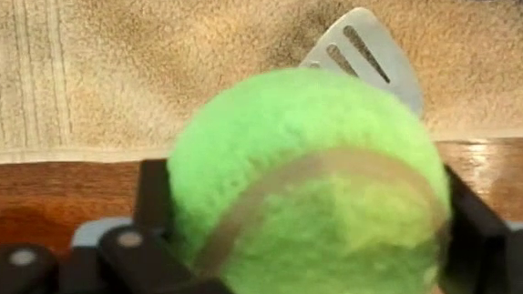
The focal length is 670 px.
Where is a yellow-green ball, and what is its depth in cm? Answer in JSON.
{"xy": [329, 268], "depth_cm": 13.7}
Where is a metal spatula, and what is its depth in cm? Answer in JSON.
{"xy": [357, 51], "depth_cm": 35.6}
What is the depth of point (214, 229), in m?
0.138
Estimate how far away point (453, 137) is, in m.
0.389
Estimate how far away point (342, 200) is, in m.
0.135
